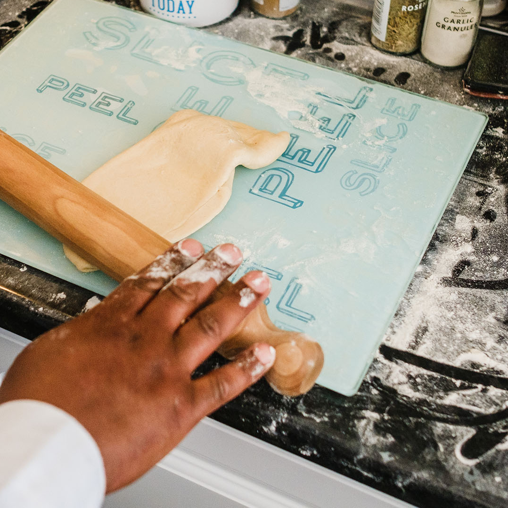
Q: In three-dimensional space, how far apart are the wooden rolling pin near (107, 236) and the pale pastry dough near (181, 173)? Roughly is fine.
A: About 9cm apart.
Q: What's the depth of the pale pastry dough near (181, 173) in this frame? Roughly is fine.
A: About 73cm from the camera.
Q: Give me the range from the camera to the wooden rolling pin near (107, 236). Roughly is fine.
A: 66cm.
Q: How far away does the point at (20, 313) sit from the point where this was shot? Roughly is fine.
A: Roughly 68cm from the viewpoint.
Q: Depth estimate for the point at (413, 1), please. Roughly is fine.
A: Approximately 80cm.
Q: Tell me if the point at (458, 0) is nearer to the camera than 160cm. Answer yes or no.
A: Yes
